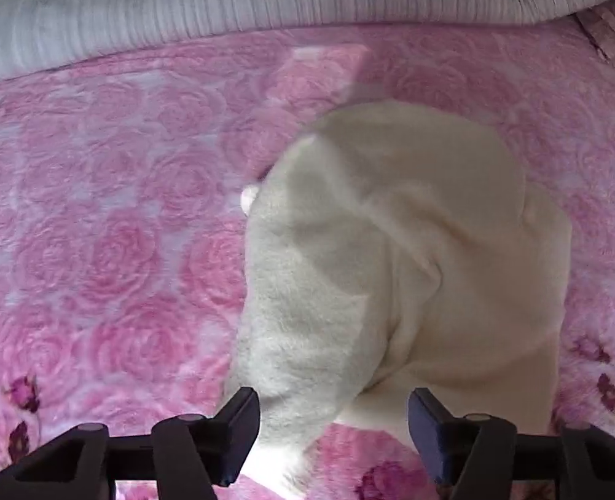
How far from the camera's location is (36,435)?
38.2 centimetres

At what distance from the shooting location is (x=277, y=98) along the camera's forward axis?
65.2 centimetres

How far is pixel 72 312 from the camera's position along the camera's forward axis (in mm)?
464

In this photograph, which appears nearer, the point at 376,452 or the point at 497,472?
the point at 497,472

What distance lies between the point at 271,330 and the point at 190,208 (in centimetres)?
21.2

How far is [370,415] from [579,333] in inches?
10.12

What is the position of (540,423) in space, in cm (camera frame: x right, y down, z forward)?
(22.3, 16.3, 37.4)

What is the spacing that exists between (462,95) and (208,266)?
46.5 centimetres

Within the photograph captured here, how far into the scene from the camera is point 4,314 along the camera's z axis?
1.517 feet

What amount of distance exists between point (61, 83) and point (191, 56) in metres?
0.249

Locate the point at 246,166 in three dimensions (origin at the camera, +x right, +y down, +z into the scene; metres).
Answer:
(-0.078, -0.107, 0.577)

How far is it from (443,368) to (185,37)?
690 millimetres

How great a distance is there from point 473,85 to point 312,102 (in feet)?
0.870

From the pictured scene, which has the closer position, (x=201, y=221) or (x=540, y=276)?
(x=540, y=276)

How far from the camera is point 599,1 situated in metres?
0.702

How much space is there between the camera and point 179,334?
446 mm

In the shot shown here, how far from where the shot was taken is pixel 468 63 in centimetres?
70.8

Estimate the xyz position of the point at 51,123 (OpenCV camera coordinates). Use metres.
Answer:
(-0.423, -0.217, 0.655)

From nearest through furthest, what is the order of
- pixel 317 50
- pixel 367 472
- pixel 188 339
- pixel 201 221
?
pixel 367 472, pixel 188 339, pixel 201 221, pixel 317 50

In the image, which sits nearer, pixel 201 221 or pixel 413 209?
pixel 413 209

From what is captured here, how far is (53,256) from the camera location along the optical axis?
0.510 metres

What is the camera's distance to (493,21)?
758mm

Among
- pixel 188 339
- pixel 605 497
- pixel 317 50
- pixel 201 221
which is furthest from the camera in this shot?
pixel 317 50
